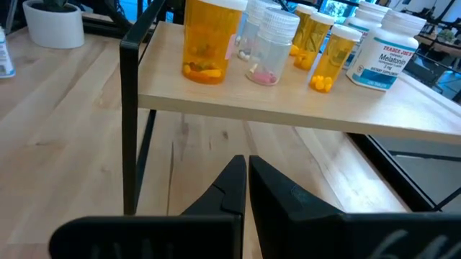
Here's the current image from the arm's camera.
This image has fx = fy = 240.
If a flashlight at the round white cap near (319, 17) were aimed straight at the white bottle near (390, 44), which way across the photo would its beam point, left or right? Right.
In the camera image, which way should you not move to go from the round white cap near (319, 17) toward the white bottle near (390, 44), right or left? Left.
